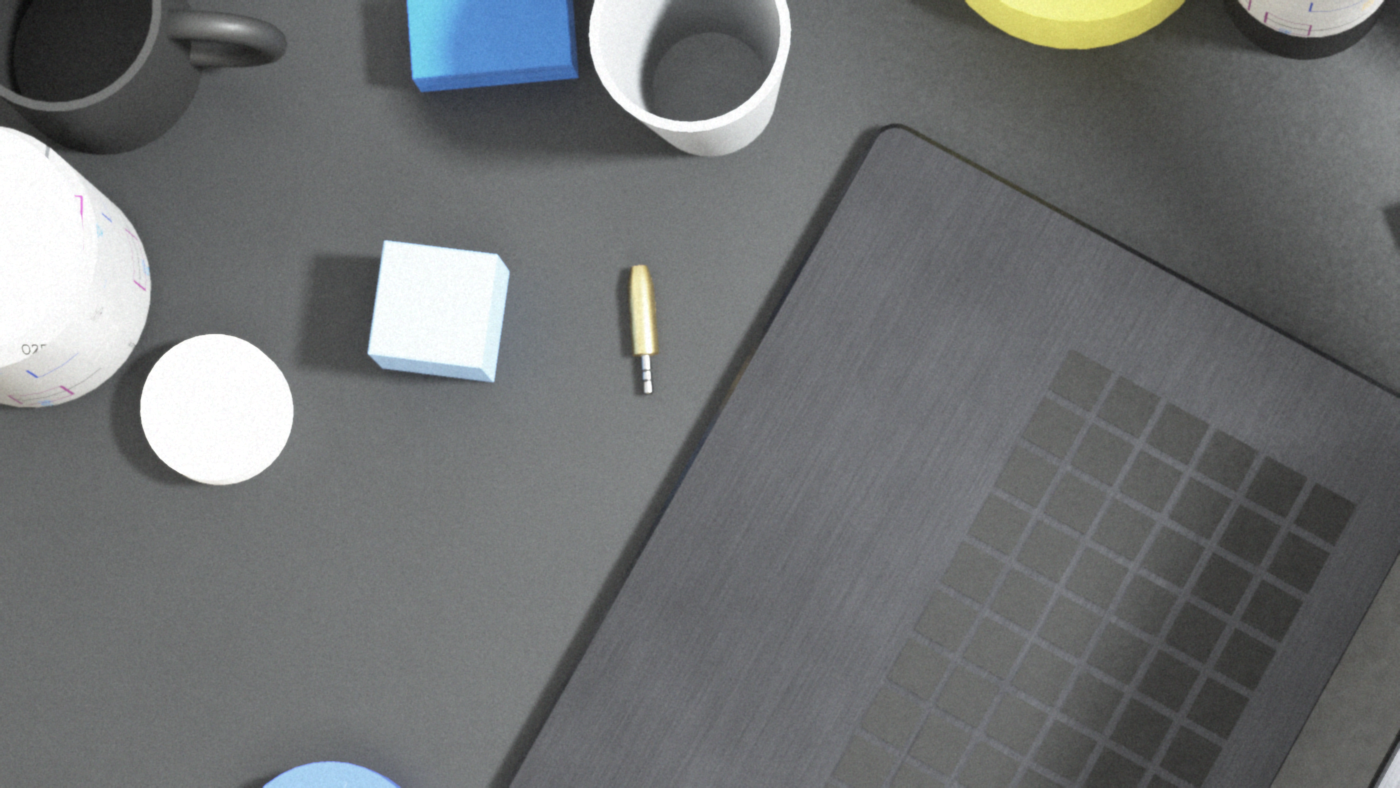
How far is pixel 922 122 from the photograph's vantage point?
5.521ft

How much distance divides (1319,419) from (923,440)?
136mm

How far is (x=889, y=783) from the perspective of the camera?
5.388 feet

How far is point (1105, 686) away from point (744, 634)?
0.125 meters

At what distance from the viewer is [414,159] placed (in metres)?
1.694

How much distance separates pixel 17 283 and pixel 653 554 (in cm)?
24.2

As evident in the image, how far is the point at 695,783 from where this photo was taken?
1.647 meters

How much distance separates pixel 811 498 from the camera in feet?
5.435

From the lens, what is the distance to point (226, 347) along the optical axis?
65.87 inches

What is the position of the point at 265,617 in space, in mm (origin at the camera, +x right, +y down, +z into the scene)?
(-151, 78, 1677)

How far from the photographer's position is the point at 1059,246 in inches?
65.42

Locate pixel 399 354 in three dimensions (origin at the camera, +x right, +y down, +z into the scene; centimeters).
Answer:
(-10.3, -1.4, 164.5)

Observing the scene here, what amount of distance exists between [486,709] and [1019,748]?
185 mm

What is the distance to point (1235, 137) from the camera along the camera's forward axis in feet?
5.494
